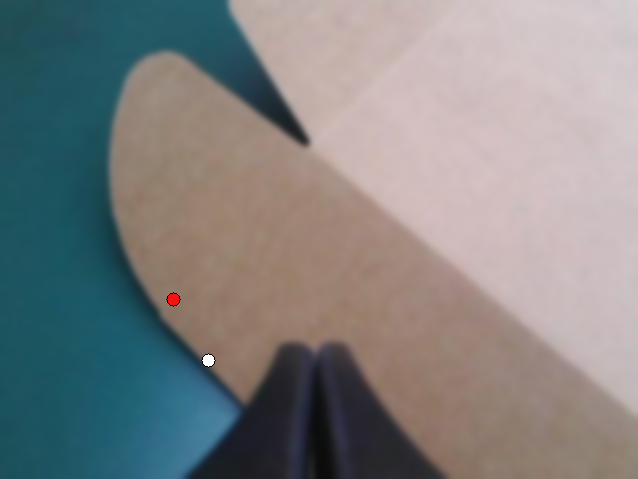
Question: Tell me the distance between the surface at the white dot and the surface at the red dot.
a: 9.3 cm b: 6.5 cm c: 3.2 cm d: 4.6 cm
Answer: c

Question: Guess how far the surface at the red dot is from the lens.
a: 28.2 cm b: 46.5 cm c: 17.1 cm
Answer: a

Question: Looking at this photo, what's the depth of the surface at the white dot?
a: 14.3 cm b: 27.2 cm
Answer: b

